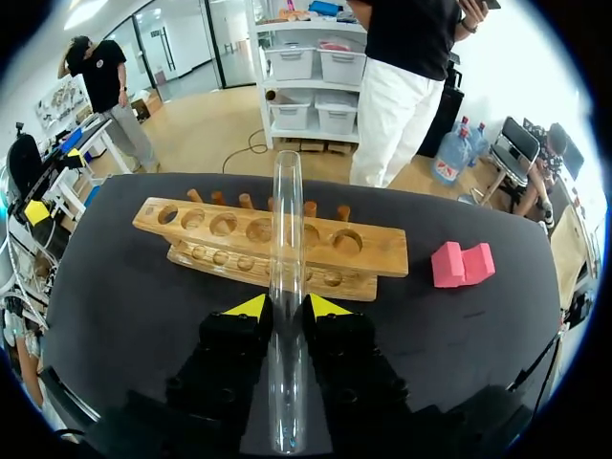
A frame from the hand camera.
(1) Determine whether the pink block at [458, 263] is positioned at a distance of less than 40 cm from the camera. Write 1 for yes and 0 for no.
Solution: 1
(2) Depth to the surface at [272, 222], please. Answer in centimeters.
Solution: about 13.3 cm
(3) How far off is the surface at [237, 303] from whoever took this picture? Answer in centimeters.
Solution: about 19.2 cm
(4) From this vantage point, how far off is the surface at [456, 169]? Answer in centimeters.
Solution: about 112.1 cm
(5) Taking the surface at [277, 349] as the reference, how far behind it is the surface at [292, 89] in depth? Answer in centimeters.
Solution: about 126.5 cm
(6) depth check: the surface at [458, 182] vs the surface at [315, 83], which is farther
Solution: the surface at [458, 182]
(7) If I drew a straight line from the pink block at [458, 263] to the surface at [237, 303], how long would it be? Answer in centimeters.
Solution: about 24.1 cm
